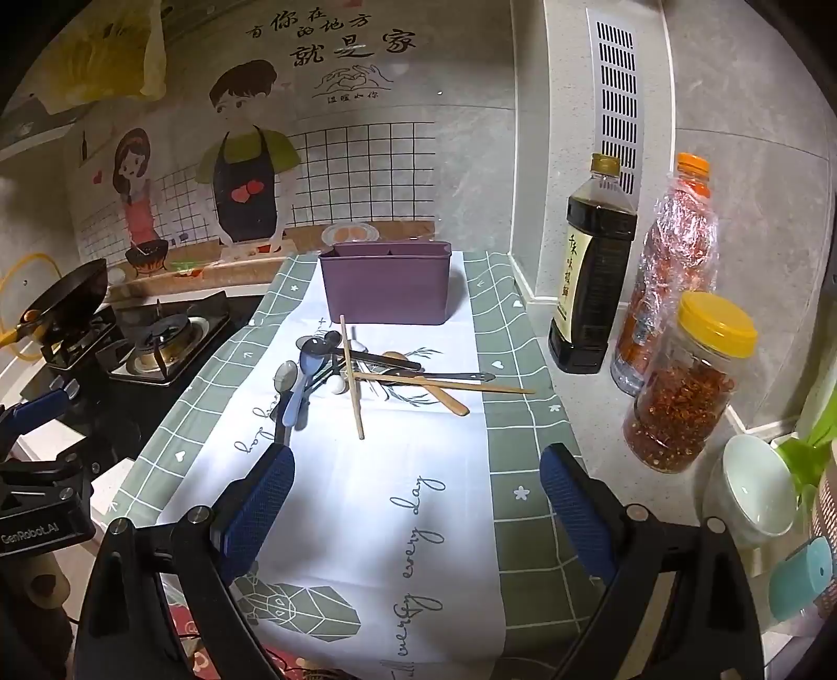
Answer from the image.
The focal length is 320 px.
> In the camera's view, which way would the wrapped bottle at [665, 276] need to slide to line up with the blue-handled spoon at [296, 397]: right or left?
left
> Panning which way, left or right, would bring the chilli jar through the centre of the view before it exits?
right
> If the image were flipped vertically, which would be further left, the soy sauce bottle at [594, 272] or the blue-handled spoon at [296, 397]?
the blue-handled spoon
> Does the soy sauce bottle at [594, 272] fall inside the right half of the frame?
yes
